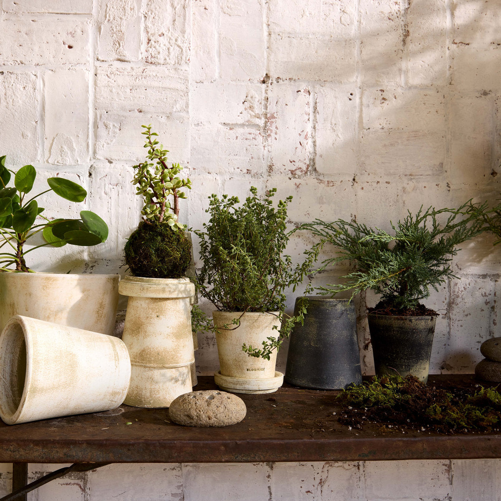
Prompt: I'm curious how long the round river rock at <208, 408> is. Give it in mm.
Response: 122

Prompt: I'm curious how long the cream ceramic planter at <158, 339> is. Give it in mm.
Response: 220

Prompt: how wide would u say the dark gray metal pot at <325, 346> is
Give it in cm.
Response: 12.9

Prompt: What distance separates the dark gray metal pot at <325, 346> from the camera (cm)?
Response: 124.5

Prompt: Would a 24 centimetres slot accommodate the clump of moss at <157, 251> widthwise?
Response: Yes.

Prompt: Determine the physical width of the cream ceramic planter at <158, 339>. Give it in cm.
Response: 11.9

